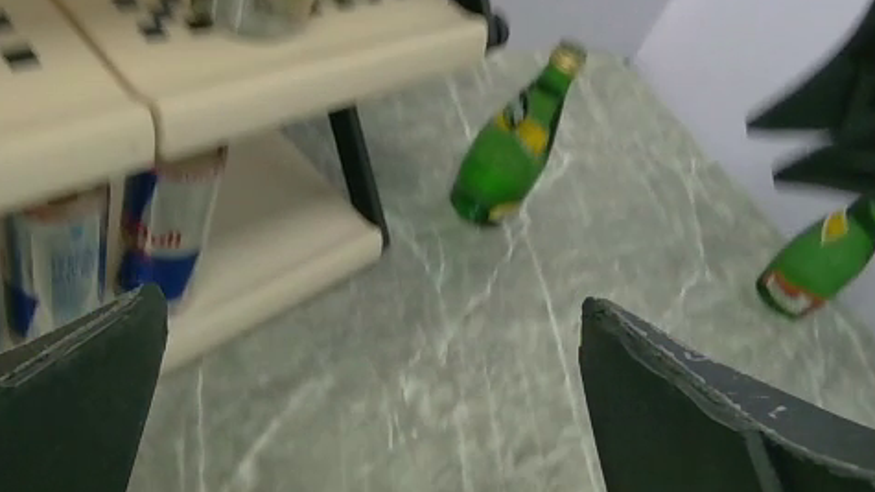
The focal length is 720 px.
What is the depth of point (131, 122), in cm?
28.7
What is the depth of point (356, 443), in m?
0.485
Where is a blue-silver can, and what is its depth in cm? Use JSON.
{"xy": [56, 238], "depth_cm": 35.0}
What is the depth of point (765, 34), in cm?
89.8
